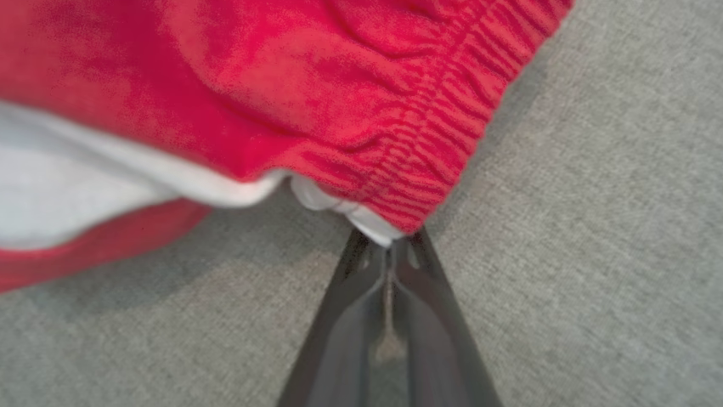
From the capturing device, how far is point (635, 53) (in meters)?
0.10

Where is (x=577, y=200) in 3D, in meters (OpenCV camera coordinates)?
(0.050, 0.000, 0.094)

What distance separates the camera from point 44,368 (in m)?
0.10

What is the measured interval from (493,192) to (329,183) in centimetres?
4.0

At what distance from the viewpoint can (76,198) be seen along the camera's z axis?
0.240ft

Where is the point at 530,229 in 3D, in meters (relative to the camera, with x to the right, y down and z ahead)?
(0.038, 0.006, 0.093)

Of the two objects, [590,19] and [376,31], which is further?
[590,19]

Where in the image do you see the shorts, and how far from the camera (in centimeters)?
[296,5], 8.5 centimeters

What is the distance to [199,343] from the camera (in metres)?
0.10

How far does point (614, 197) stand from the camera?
93mm

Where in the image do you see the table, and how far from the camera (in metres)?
(677, 218), 0.090 metres

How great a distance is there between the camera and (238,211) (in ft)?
0.34

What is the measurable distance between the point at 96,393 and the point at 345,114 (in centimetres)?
8.4

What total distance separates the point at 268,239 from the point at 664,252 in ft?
0.29

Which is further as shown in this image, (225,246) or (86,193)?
(225,246)

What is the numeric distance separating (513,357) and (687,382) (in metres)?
0.03

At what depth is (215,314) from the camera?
0.10 meters

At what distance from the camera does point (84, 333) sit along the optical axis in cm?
9.9
